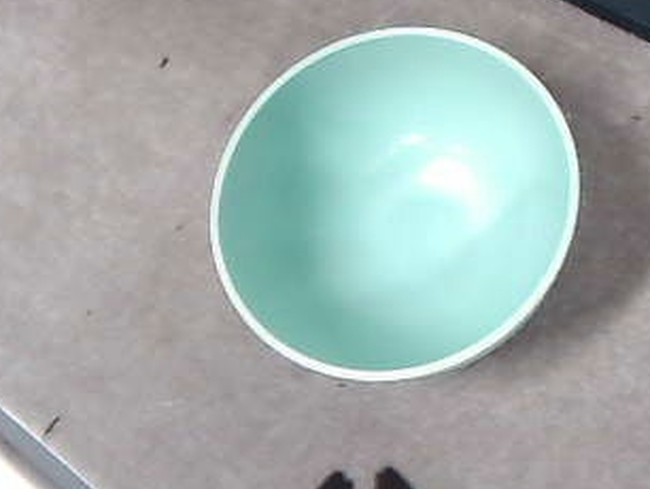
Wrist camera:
<question>Could you tell me how far apart the spot at pixel (623, 162) and the green bowl near (398, 203) really are in mm?</question>
<answer>82</answer>
<question>What's the z-distance of the green bowl near (398, 203) from the camera in mm?</question>
<answer>356</answer>
<question>Tell me if the spot at pixel (411, 94) is nearer to the camera than 500 mm. Reply YES or NO.</question>
<answer>YES</answer>
<question>When you look at this picture and think about how far things are from the camera, which would you say is nearer, the spot at pixel (517, 143) or the spot at pixel (170, 100)?</question>
<answer>spot at pixel (517, 143)</answer>
<question>How far is the spot at pixel (381, 309) from where the picture was taken in mm?</question>
<answer>342</answer>
